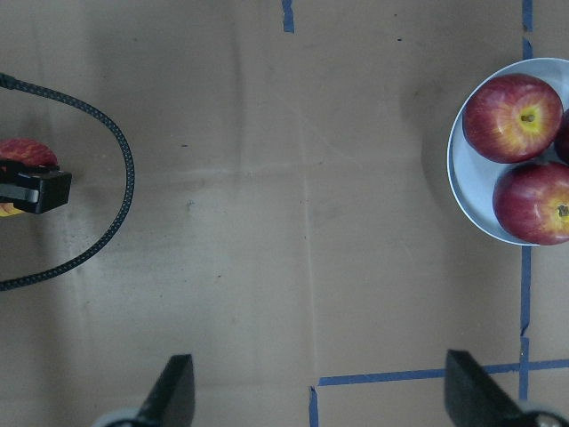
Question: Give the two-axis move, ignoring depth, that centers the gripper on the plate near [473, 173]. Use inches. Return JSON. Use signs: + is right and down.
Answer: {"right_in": 6.9, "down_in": -2.7}

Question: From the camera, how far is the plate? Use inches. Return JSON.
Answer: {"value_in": 16.5}

